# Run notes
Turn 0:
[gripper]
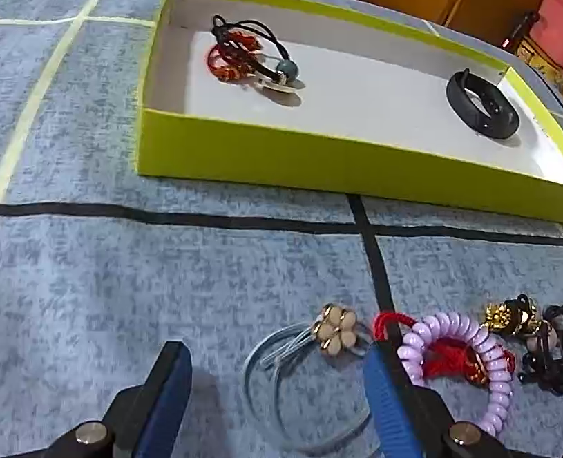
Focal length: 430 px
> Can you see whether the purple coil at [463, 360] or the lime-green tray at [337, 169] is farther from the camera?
The lime-green tray
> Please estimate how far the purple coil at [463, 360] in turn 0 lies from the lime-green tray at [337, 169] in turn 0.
9.3 cm
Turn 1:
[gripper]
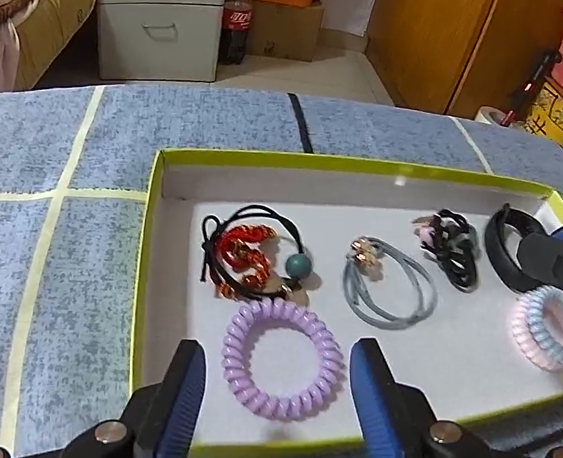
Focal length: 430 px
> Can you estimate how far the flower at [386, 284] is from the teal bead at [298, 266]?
5.1 cm
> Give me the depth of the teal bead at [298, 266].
20.3 cm
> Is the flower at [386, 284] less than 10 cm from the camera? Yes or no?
No
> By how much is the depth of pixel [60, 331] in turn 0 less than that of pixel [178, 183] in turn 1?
10.9 cm
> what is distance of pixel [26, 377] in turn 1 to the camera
14.9 cm
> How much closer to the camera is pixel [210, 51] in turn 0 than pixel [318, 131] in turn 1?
7.2 cm
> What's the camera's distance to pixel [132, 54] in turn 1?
119.3 cm
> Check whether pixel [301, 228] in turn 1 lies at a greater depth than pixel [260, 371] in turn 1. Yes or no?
Yes
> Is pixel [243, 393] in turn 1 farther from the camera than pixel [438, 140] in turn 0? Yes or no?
No
